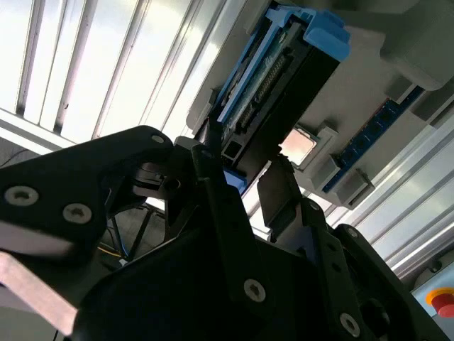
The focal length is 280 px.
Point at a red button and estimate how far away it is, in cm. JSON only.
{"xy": [442, 302], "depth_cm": 34.2}
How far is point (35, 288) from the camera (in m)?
0.06
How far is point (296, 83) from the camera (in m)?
0.11
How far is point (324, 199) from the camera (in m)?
0.34
